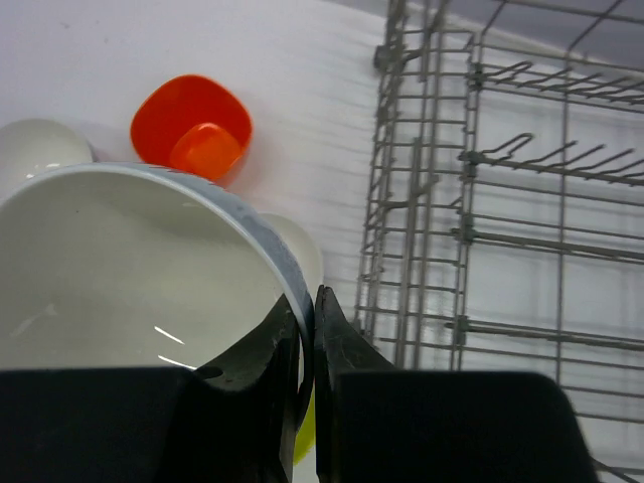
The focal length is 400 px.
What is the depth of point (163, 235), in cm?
15.2
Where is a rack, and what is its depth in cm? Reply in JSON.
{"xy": [428, 221], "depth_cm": 44.8}
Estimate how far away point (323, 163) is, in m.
0.465
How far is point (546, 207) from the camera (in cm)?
46.5
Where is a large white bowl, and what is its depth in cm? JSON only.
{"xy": [135, 264], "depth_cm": 15.6}
